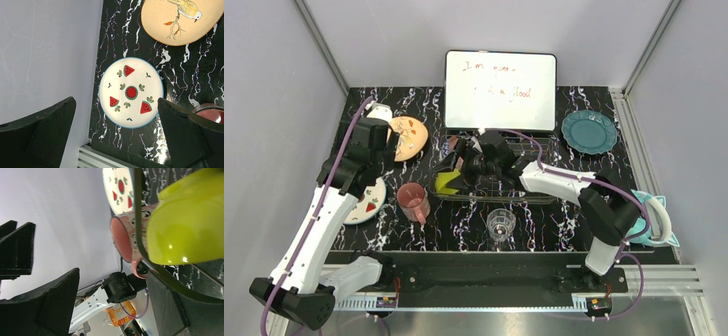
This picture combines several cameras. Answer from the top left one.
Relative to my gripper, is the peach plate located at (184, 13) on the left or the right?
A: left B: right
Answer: B
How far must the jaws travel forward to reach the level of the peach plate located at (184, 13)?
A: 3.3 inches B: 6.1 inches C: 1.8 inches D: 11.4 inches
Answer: D
